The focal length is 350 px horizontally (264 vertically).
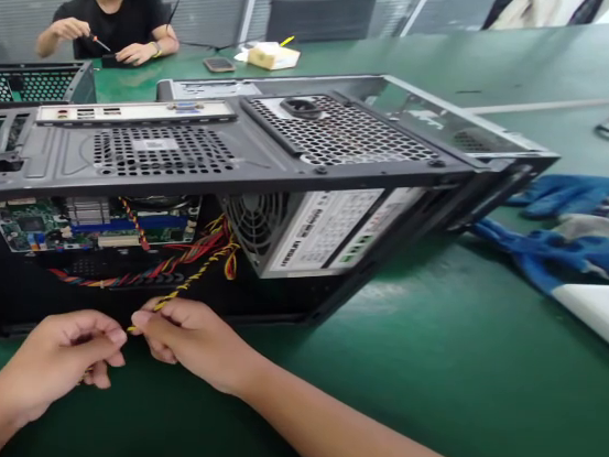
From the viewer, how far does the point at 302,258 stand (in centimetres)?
30.9

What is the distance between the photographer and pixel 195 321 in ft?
1.013

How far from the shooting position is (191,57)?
1.277m

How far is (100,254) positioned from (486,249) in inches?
20.38

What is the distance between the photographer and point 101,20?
3.718ft

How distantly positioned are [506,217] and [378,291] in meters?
0.319

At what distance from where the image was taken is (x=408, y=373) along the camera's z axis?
1.440 feet

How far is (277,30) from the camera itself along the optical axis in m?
1.712

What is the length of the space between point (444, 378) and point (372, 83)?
0.654m

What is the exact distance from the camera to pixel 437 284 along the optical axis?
570mm

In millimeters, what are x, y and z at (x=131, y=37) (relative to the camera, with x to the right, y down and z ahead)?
(-608, -1037, 1243)

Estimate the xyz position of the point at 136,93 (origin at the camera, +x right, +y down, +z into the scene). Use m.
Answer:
(-0.522, -0.640, 1.113)

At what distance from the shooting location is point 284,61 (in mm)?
1210

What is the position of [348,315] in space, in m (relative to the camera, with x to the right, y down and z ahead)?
(0.041, 0.129, 0.482)

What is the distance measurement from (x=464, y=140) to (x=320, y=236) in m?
0.742

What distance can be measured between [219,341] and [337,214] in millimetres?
163

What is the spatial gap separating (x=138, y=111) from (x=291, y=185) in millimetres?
152

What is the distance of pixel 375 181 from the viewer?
0.239m
